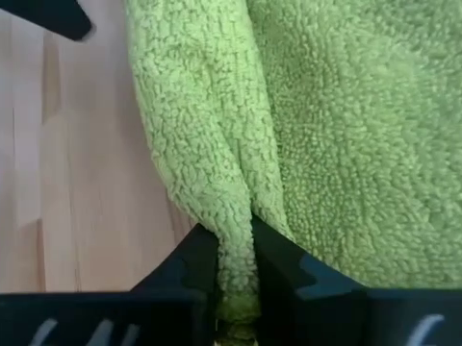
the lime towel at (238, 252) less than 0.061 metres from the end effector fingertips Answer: Yes
